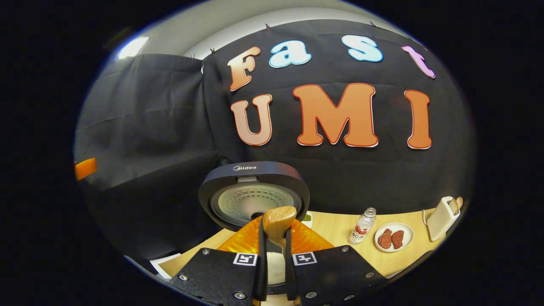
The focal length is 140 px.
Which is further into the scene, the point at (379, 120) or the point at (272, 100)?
point at (272, 100)
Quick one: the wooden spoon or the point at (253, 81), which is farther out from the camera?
point at (253, 81)
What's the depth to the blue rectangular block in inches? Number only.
Not visible
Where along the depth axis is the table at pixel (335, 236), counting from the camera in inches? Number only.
16.3
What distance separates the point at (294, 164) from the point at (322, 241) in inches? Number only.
22.3
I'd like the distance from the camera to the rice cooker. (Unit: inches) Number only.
9.9
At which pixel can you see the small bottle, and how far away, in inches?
(362, 232), 11.7 inches
